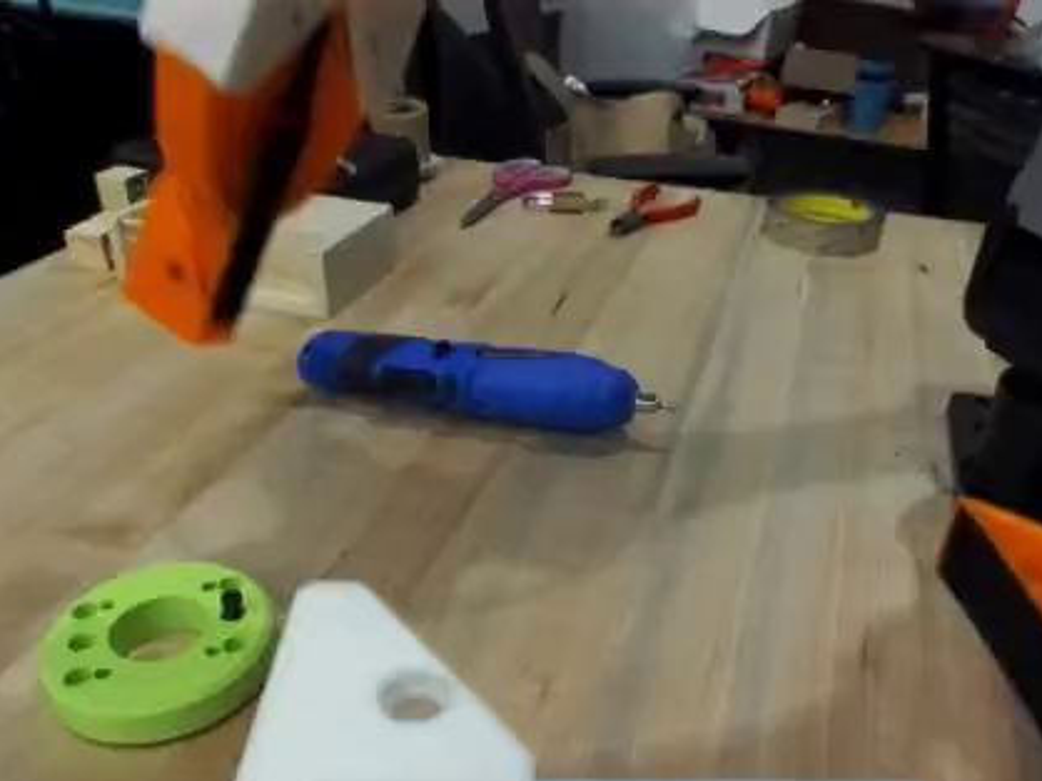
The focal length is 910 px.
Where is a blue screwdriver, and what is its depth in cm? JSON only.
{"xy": [532, 388], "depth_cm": 51.2}
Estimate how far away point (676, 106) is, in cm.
152.7
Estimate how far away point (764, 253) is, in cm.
79.4
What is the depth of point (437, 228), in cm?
83.0
